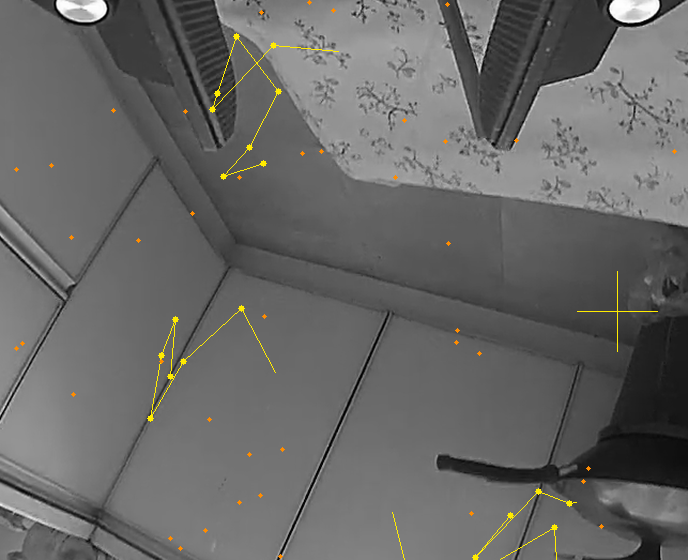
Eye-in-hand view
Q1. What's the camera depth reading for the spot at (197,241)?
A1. 1.39 m

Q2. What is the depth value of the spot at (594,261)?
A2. 1.07 m

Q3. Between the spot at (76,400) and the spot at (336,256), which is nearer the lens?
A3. the spot at (76,400)

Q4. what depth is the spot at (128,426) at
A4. 1.31 m

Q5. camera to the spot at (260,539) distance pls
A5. 1.17 m

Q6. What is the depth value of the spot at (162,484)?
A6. 1.27 m

